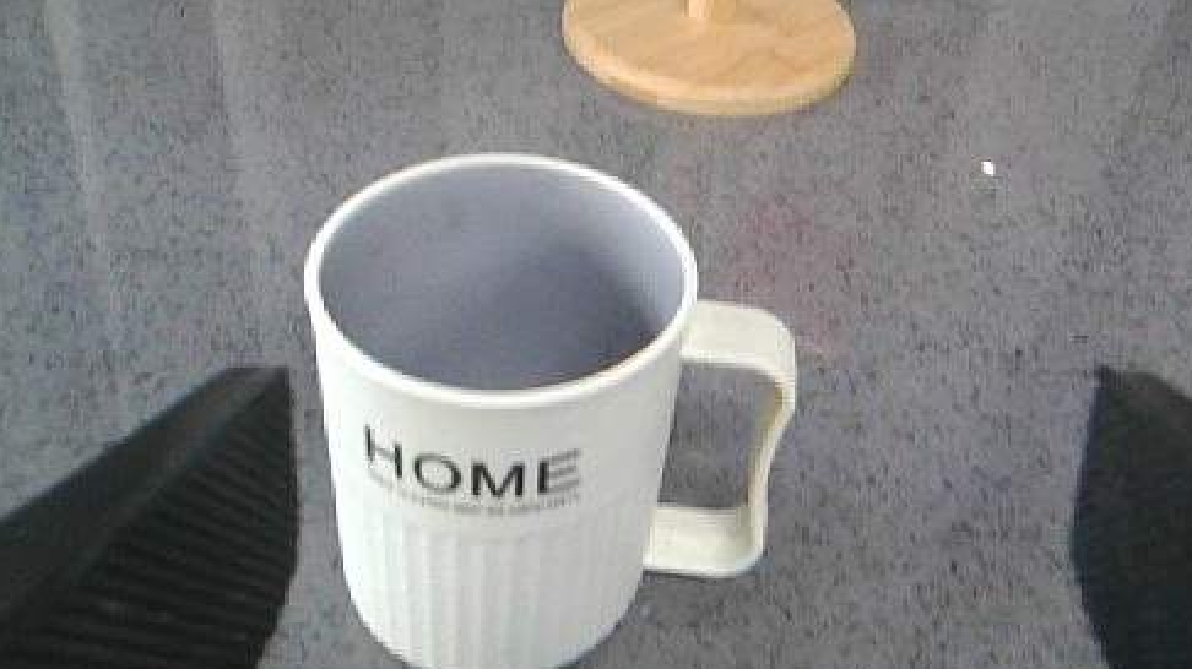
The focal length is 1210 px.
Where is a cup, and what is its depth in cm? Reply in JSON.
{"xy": [513, 400], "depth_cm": 22.7}
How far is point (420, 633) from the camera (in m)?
0.27
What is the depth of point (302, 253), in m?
0.40
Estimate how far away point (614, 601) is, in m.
0.29
